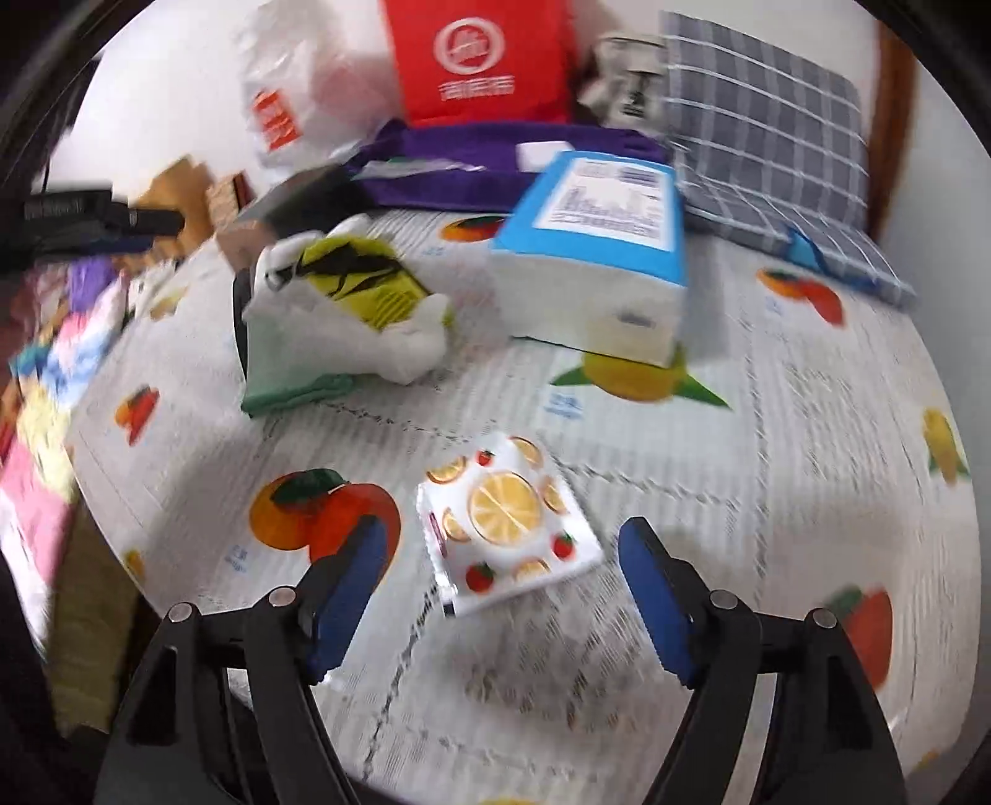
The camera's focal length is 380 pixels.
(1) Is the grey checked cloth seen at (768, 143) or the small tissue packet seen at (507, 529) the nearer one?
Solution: The small tissue packet
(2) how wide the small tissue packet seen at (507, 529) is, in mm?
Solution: 61 millimetres
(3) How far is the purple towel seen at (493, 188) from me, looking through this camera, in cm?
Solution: 27.2 centimetres
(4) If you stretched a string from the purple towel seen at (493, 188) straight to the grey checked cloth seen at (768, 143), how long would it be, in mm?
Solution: 310 millimetres
